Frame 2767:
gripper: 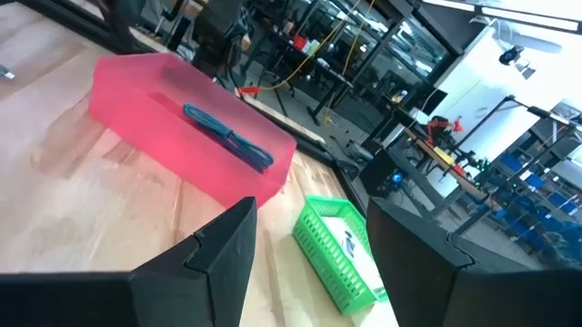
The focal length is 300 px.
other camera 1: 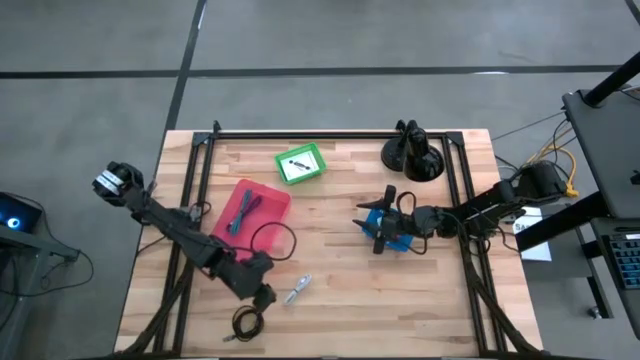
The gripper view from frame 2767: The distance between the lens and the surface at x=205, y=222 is thirty-three centimetres.
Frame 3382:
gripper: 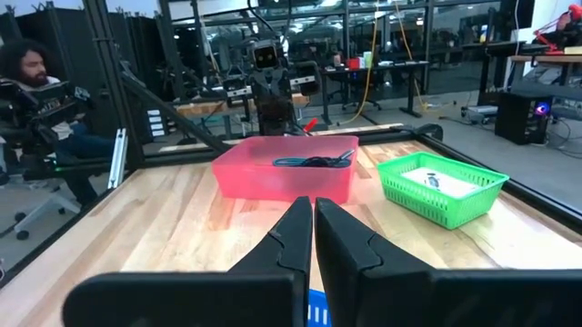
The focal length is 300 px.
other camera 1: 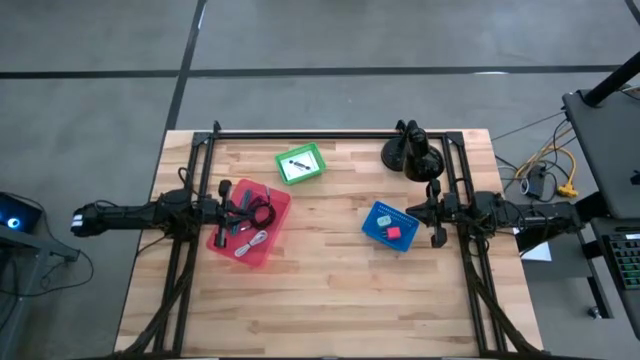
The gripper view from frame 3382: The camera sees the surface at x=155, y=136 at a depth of eighty-seven centimetres.
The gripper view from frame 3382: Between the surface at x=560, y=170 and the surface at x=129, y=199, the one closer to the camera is the surface at x=129, y=199.
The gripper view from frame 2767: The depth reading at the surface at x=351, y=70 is four hundred twenty-three centimetres.
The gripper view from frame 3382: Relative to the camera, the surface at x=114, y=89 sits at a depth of sixty-seven centimetres.
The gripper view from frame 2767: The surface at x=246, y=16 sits fifty-two centimetres from the camera.
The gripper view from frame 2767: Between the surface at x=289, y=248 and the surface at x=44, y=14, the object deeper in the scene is the surface at x=44, y=14.
